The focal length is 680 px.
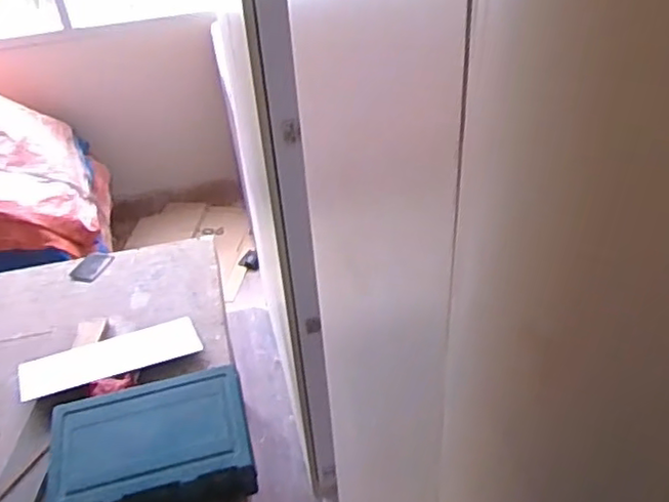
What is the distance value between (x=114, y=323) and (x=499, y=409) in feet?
5.14

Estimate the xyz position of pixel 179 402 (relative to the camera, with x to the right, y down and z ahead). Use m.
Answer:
(-0.349, 0.342, 1.549)

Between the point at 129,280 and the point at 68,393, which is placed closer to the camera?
the point at 68,393

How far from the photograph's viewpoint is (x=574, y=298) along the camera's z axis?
38.8 cm

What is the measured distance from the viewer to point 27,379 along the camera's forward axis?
1670 millimetres

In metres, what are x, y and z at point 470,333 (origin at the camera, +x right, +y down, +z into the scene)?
(0.081, 0.049, 0.399)

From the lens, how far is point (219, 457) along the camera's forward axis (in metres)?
1.40

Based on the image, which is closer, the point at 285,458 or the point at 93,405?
the point at 93,405

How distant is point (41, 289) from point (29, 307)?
9.4cm

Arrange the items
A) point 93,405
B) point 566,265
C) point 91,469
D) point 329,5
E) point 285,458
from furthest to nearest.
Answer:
point 285,458, point 93,405, point 91,469, point 329,5, point 566,265

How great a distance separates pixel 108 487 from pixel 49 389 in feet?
1.21

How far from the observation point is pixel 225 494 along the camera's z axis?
1.40m

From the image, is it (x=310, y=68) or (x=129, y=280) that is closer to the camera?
(x=310, y=68)

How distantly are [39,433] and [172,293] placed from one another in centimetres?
51.6

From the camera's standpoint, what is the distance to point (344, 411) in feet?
3.51

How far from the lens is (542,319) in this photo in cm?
39.2

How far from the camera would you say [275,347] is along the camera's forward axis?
274.9 cm

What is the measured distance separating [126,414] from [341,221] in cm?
84.5

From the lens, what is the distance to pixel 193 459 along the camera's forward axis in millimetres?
1409

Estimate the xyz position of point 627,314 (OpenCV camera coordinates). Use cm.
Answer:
(17.2, 3.7, 39.3)

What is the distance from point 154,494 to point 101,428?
0.668 ft

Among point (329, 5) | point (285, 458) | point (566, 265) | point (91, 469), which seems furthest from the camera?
point (285, 458)

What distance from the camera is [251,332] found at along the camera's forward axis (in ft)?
9.19
